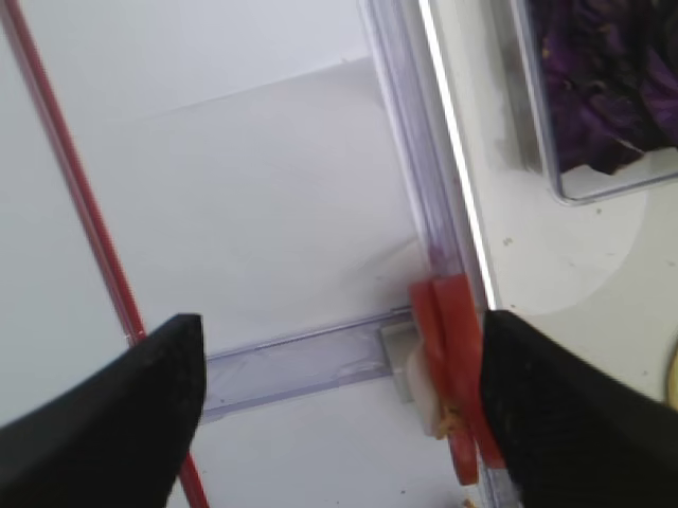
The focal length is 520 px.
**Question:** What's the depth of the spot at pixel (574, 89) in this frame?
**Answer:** The spot at pixel (574, 89) is at a depth of 0.228 metres.

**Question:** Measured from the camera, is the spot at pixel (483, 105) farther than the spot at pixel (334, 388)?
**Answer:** no

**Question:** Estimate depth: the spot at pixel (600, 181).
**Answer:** The depth of the spot at pixel (600, 181) is 0.215 metres.

